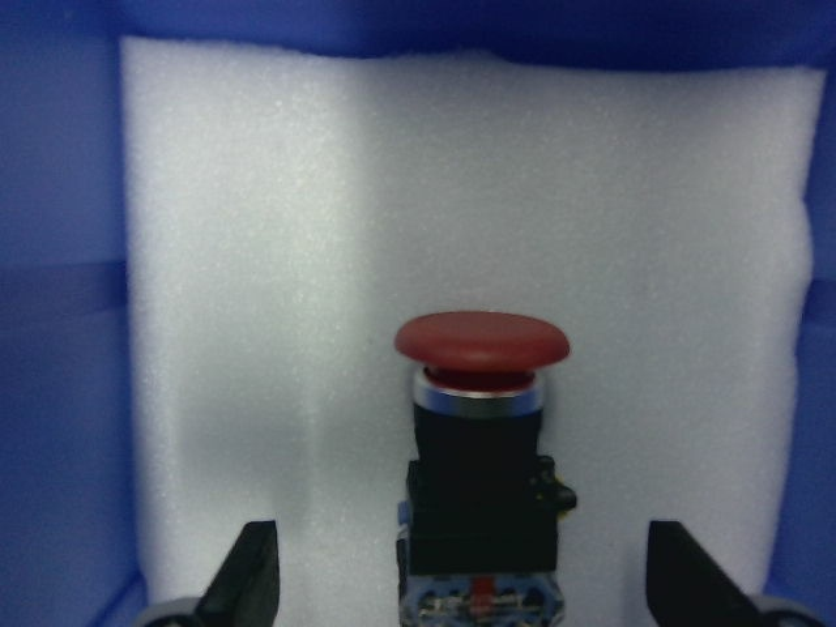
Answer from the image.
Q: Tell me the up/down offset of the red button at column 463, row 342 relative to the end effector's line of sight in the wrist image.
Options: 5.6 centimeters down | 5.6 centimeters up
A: 5.6 centimeters up
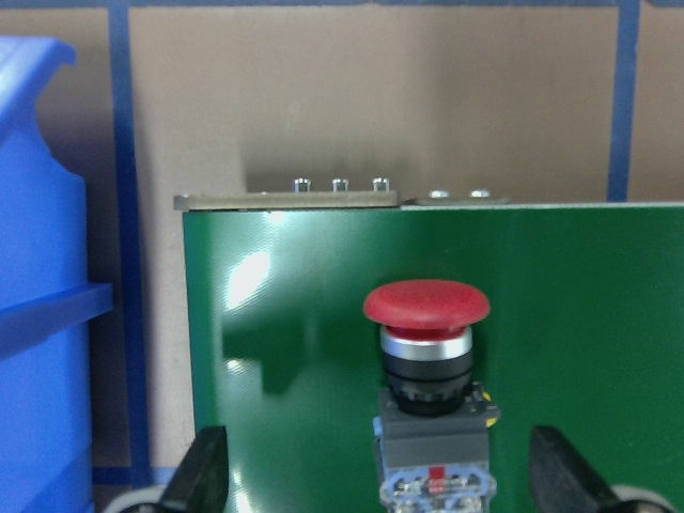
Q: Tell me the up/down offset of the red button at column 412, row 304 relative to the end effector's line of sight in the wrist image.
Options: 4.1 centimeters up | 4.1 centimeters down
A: 4.1 centimeters up
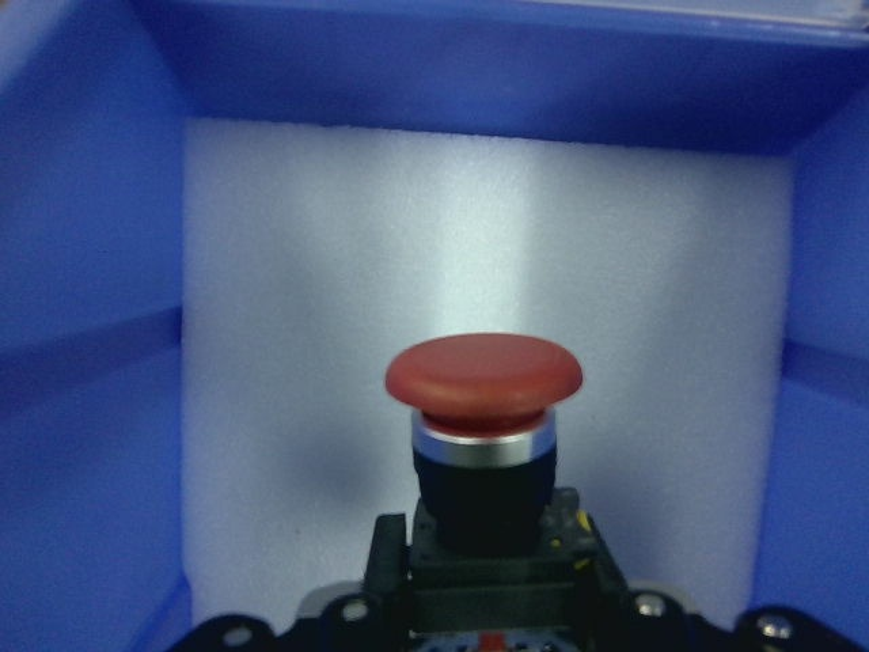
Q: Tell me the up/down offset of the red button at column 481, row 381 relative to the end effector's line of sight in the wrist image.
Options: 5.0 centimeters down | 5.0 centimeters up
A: 5.0 centimeters up
